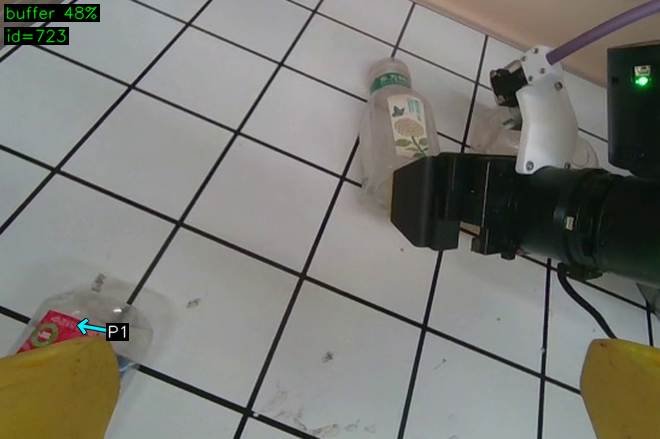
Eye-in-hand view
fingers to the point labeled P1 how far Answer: roughly 8.4 in
